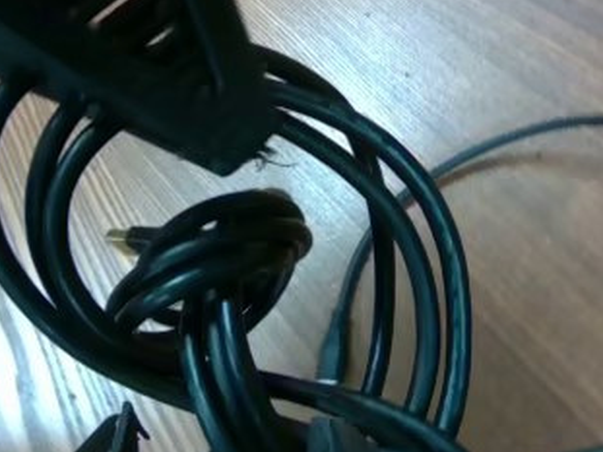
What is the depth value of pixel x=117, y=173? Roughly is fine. 17 in
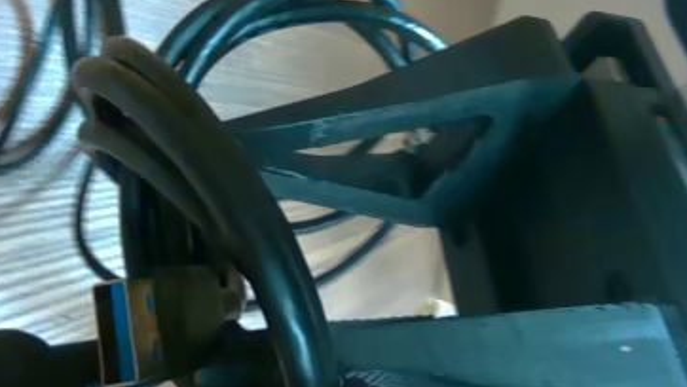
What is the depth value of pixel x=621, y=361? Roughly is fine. 4 in
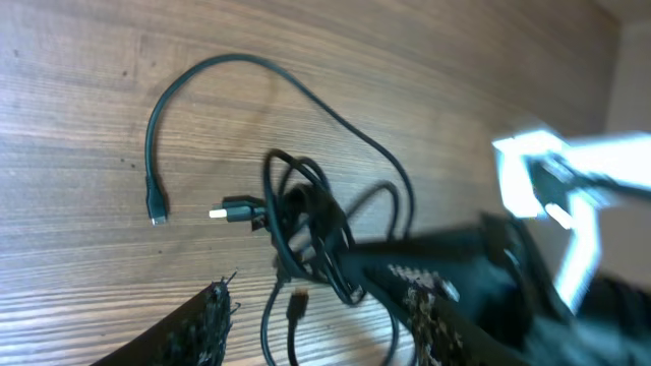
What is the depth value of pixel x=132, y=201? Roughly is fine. 11 in
